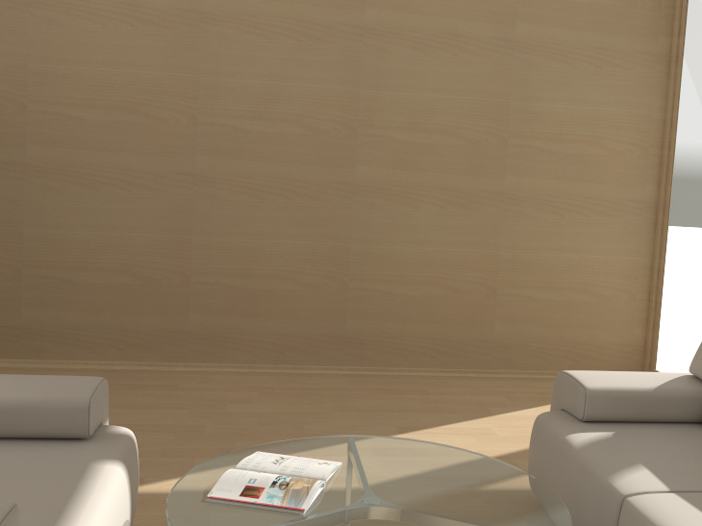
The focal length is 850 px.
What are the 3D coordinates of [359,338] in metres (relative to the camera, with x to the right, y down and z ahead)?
(0.06, 0.50, 5.62)

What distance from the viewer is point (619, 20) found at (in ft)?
18.2

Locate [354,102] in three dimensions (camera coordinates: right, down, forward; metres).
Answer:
(0.02, -1.03, 5.43)

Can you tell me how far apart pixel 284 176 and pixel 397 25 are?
1208 mm

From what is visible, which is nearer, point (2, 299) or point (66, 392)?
point (66, 392)

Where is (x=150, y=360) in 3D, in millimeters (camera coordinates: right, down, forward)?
(-1259, 610, 5497)

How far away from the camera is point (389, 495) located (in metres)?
2.63

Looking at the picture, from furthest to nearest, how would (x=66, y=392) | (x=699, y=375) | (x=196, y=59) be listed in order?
(x=196, y=59) → (x=699, y=375) → (x=66, y=392)

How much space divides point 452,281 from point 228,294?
1460mm

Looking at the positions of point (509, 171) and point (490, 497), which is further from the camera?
point (509, 171)

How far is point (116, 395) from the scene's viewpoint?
4881 millimetres

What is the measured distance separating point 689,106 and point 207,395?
353cm

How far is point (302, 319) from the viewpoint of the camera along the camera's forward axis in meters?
5.57

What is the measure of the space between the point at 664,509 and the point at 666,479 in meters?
0.26

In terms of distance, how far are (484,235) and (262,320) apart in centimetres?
156

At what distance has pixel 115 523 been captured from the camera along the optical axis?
247cm

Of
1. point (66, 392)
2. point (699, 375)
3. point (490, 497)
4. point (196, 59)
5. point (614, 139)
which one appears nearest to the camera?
point (490, 497)

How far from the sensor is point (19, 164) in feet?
17.3

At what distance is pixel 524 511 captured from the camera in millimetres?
2557

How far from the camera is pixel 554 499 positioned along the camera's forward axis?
2.65 metres

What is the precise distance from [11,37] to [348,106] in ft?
6.72

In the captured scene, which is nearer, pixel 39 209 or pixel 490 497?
pixel 490 497

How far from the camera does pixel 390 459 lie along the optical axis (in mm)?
2958
